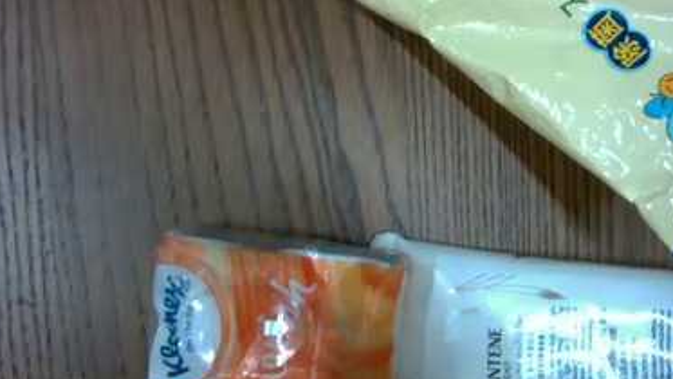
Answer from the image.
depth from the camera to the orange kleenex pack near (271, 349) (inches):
6.4
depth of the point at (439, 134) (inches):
7.8
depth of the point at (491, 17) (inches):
6.7
